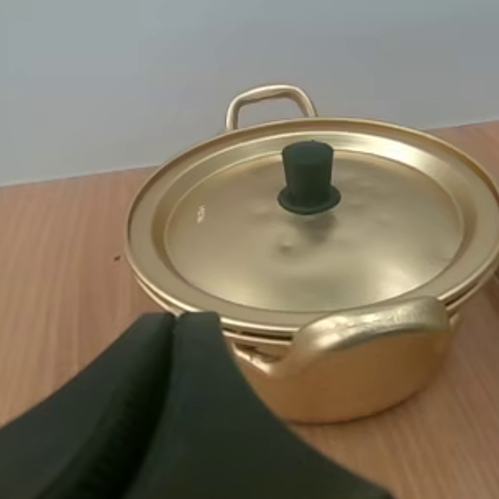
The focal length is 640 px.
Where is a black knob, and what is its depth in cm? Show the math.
Pixel: (307, 176)
Edges: (308, 140), (308, 214)
Span in the image = 214 - 140 = 74 px
Actual span ≈ 3.2 cm
Distance = focal length × actual span / span in the image = 640 × 3.2 / 74 = 27.7 cm
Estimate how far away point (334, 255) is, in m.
0.259
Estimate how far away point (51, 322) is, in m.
0.353
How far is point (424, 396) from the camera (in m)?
0.286
